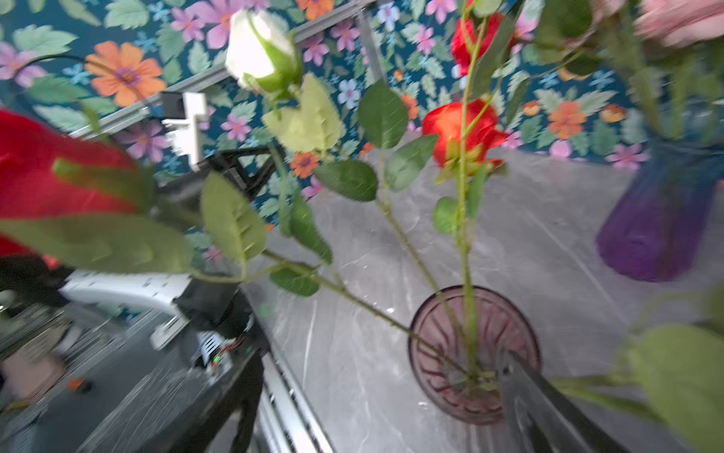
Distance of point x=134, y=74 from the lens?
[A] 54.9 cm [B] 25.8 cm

[A] 54.9 cm

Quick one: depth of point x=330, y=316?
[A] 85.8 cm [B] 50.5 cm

[B] 50.5 cm

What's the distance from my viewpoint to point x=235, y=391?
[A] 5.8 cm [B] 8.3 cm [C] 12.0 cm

[B] 8.3 cm

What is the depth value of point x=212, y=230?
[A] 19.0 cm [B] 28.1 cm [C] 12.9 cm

[C] 12.9 cm

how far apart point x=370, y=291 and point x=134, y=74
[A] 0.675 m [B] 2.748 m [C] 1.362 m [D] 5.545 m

[A] 0.675 m

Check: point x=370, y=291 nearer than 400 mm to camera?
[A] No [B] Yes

[A] No

